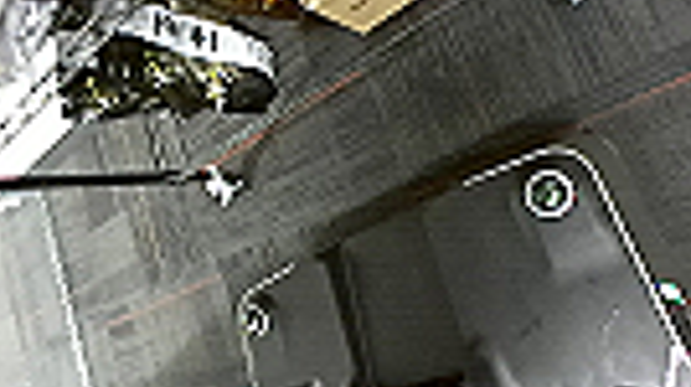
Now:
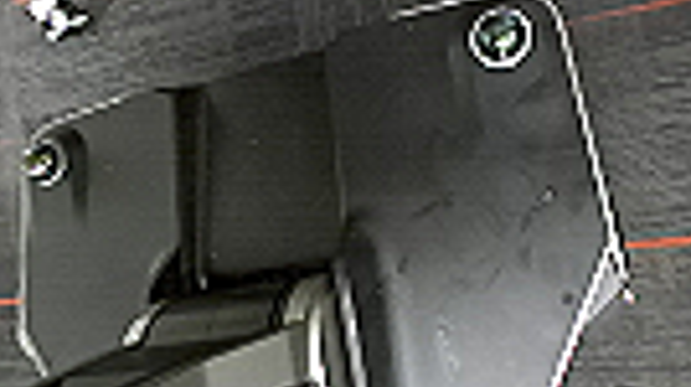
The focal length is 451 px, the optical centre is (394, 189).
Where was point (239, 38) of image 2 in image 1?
[353, 173]
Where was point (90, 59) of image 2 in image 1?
[252, 208]
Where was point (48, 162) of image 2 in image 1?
[257, 322]
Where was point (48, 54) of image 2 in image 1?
[224, 211]
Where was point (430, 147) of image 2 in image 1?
[516, 282]
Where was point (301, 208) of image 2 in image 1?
[433, 333]
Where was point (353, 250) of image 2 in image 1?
[477, 368]
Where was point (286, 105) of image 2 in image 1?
[403, 252]
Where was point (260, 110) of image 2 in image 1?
[386, 258]
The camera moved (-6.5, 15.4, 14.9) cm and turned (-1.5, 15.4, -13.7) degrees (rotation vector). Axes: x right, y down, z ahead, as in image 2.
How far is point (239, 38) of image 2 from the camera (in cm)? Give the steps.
Match in image 1: (353, 173)
Lens distortion: small
Corrected for the turn = (353, 173) rotated by (1.5, -15.4, 13.7) degrees = (233, 135)
Parallax in y = 135 - 38 = 97 px
Pixels from centre = 135 - 189 = -54 px
Depth = (focal length * move down - pixels from centre * move ahead) / parallax = (451 * 15.4 - (-54) * 14.9) / 97 = (6945.4 - (-804.6)) / 97 = 7750 / 97 = 79.9 cm
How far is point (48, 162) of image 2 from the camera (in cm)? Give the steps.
Match in image 1: (257, 322)
Lens distortion: small
Corrected for the turn = (257, 322) rotated by (1.5, -15.4, 13.7) degrees = (80, 270)
Parallax in y = 270 - 162 = 108 px
Pixels from centre = 270 - 189 = 81 px
Depth = (focal length * move down - pixels from centre * move ahead) / parallax = (451 * 15.4 - 81 * 14.9) / 108 = (6945.4 - 1206.9) / 108 = 5738.5 / 108 = 53.1 cm
